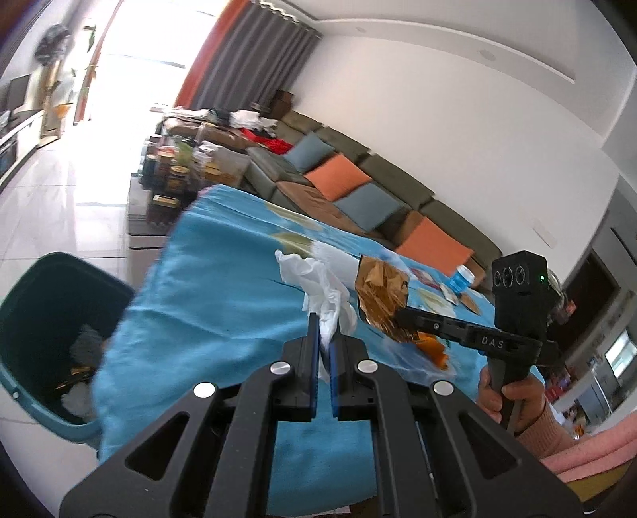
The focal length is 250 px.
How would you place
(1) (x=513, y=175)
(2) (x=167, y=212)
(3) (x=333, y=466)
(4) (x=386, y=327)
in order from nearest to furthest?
1. (3) (x=333, y=466)
2. (4) (x=386, y=327)
3. (2) (x=167, y=212)
4. (1) (x=513, y=175)

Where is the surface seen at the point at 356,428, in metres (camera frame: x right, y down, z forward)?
(0.029, 0.145, 0.168)

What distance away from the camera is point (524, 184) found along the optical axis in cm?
126.1

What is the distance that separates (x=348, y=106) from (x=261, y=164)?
1.246m

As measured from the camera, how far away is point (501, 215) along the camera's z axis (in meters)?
1.394

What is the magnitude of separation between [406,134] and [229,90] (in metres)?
2.386

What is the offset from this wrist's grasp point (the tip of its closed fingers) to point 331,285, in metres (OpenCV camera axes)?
(0.006, -0.019, 0.002)

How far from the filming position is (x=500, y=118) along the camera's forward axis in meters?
1.327

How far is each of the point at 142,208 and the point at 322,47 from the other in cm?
342.6

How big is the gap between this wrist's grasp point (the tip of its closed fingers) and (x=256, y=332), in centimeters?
9.7

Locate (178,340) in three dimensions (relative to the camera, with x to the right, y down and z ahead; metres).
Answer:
(-0.109, 0.064, 0.156)

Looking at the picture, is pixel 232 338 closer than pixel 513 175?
Yes

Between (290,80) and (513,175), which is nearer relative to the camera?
(513,175)

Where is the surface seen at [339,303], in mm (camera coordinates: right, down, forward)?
(9, 24, 127)

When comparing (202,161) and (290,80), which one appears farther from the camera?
(290,80)

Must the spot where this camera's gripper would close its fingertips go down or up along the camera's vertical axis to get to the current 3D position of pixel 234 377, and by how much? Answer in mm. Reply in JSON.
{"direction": "down", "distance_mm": 54}

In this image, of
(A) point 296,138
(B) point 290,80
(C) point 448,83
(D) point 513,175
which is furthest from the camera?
(B) point 290,80

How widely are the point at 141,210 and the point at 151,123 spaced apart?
2.768m

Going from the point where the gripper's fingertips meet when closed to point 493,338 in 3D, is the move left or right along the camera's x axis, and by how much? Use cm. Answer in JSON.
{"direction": "right", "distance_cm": 14.4}

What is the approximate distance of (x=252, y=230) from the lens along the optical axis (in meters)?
0.308

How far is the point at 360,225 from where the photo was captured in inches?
65.16

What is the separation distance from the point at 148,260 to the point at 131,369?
0.660 meters

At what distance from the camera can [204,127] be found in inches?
54.34

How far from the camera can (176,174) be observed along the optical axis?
817 mm

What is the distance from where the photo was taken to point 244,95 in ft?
8.959

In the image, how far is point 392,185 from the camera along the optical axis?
5.900ft

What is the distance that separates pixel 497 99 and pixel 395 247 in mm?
1593
